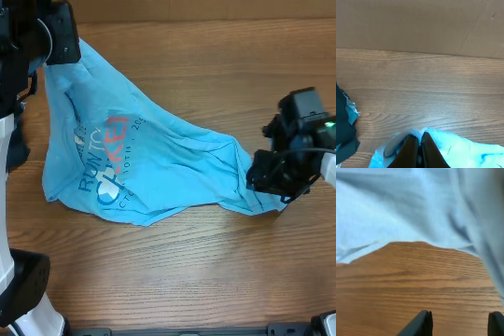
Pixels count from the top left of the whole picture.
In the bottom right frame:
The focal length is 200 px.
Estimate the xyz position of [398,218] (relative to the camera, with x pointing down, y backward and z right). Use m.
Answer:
(-0.033, -0.207, -0.021)

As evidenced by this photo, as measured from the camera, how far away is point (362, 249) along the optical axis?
0.890ft

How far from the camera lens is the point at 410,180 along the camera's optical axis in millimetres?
195

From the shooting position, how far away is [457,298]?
23.8 cm

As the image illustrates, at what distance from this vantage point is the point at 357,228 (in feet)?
0.816

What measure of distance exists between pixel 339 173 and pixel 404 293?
0.163 metres

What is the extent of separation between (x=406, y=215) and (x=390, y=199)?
2.4cm

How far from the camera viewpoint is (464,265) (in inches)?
8.42

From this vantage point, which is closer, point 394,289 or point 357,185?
point 357,185

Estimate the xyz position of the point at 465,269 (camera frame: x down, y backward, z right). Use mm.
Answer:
(20, -216, 52)

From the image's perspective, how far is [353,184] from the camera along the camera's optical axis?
220mm

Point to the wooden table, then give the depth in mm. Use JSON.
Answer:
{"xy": [388, 286], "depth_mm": 291}

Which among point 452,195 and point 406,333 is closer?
point 406,333

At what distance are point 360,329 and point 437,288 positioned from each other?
0.666 feet

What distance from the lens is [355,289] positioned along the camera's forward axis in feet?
1.088

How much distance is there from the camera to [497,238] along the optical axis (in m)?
0.158

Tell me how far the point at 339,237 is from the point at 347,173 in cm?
8.3
